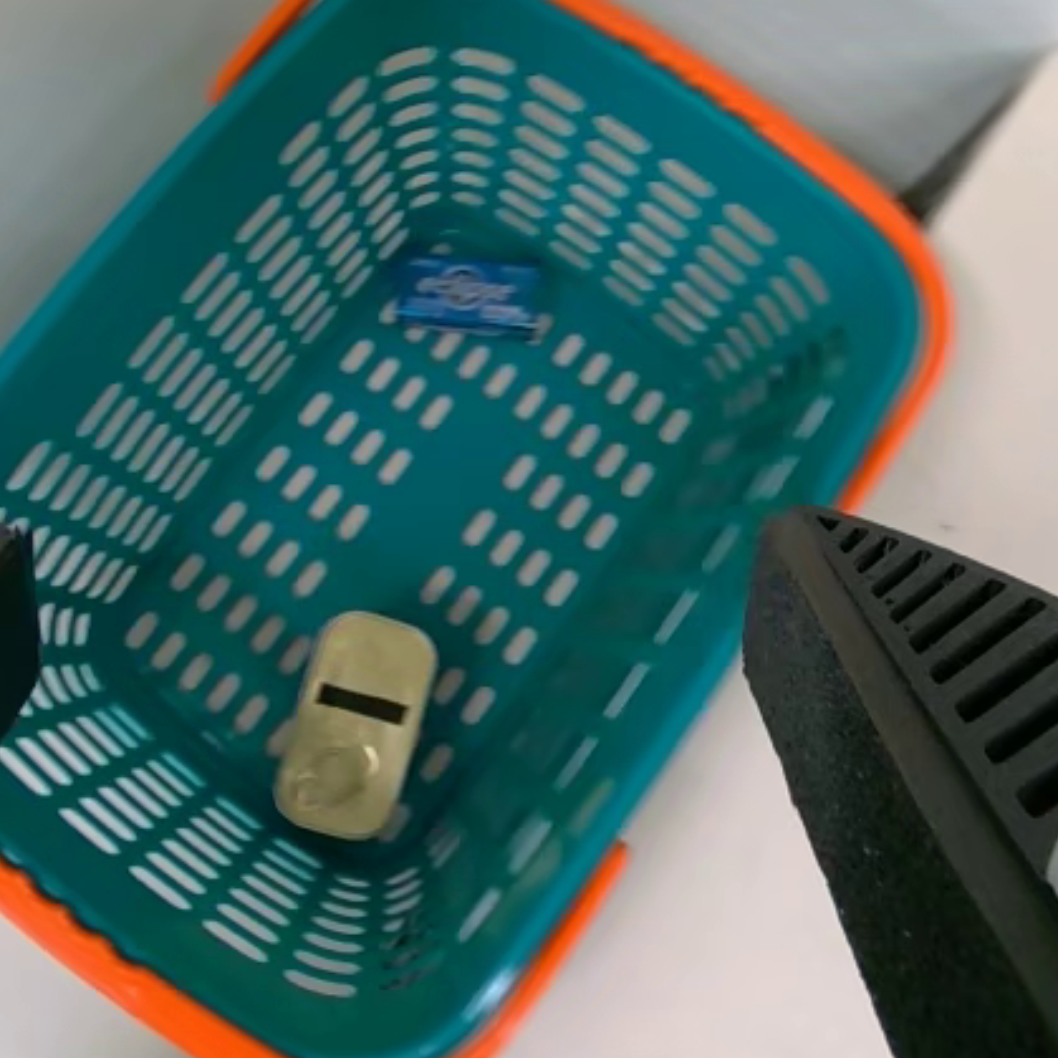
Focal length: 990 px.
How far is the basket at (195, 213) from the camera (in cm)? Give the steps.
Physical span ≈ 39.1 cm
Opposite edges: (51, 951), (684, 47)
Span in the image = sqrt((684 - 51)^2 + (951 - 47)^2) = 1104 px
Distance from the camera = focal length * physical span / span in the image = 990 * 39.1 / 1104 = 35.1 cm
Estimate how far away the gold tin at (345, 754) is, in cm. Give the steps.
Physical span ≈ 10.0 cm
Opposite edges: (322, 833), (386, 618)
Span in the image = sqrt((386 - 322)^2 + (833 - 618)^2) = 224 px
Distance from the camera = focal length * physical span / span in the image = 990 * 10.0 / 224 = 44.2 cm
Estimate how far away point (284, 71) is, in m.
0.359
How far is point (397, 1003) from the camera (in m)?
0.327
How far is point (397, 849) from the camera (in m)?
0.475
